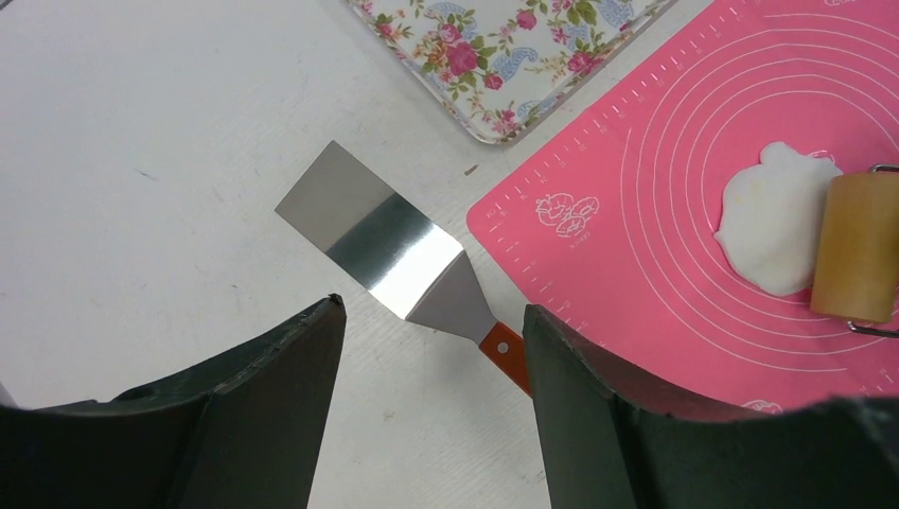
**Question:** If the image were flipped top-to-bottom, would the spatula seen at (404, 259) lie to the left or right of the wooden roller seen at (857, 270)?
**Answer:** Left

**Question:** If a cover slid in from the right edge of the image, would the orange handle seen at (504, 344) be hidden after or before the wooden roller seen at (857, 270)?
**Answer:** After

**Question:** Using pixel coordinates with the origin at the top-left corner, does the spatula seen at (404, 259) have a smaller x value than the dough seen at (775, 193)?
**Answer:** Yes

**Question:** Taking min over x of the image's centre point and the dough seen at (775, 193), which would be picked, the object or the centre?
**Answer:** The centre

